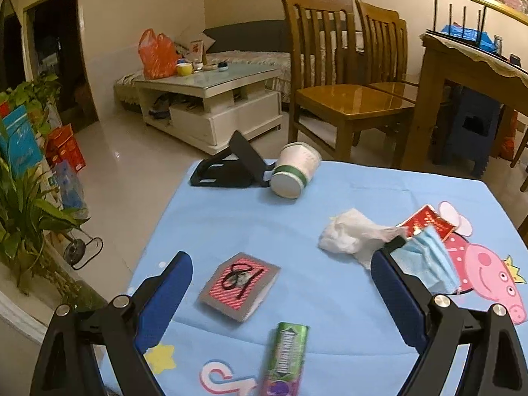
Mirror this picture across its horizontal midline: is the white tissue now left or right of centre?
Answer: Right.
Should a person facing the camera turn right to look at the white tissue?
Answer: No.
